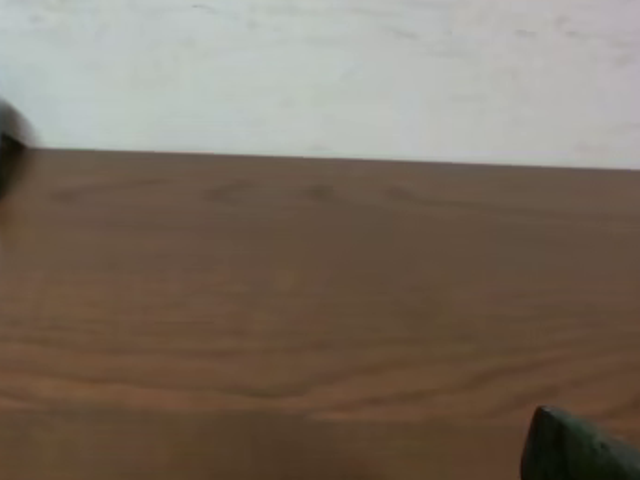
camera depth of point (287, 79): 57 cm
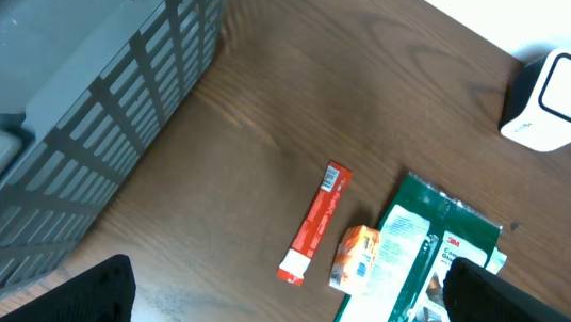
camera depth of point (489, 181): 49 cm
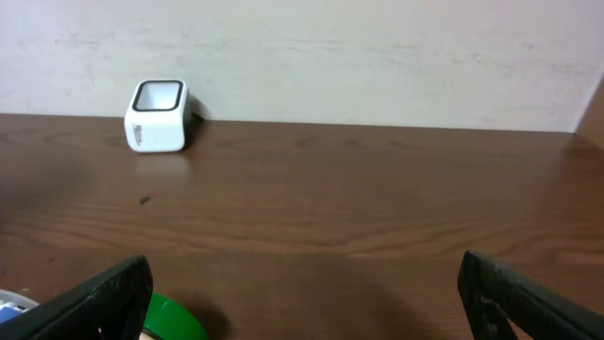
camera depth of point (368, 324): 26 cm
